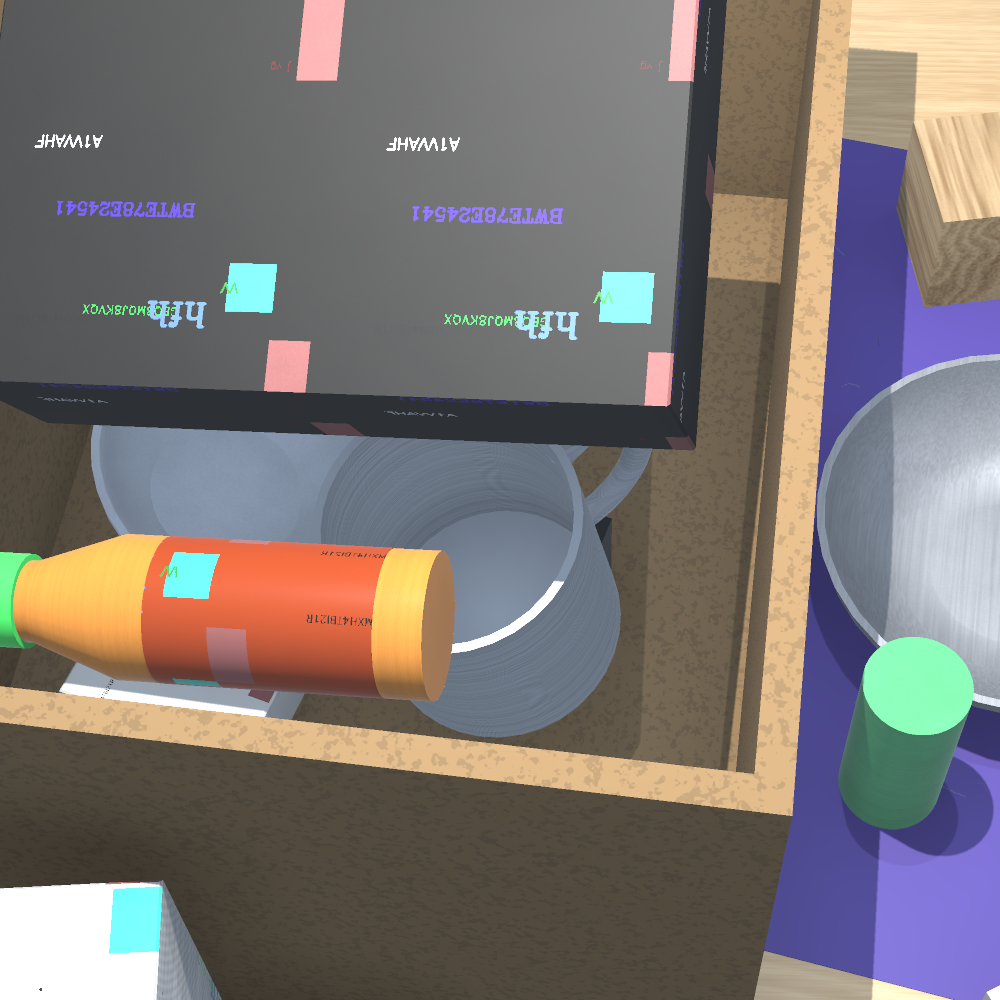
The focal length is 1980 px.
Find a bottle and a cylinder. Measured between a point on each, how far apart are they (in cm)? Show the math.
Bottle: pixel (240, 614), depth ≈ 59.1 cm
Cylinder: pixel (904, 731), depth ≈ 65.8 cm
Gap in the image plane ≈ 21.6 cm
Depth gap = 65.8 − 59.1 = 6.7 cm
Total distance = √(gap in the image plane² + depth gap²) = √(21.6² + 6.7²) = 22.6 cm
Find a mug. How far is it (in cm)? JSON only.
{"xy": [495, 564], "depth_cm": 73.8}
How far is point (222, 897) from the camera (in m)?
0.605
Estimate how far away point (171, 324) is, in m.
0.586
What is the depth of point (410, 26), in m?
0.586
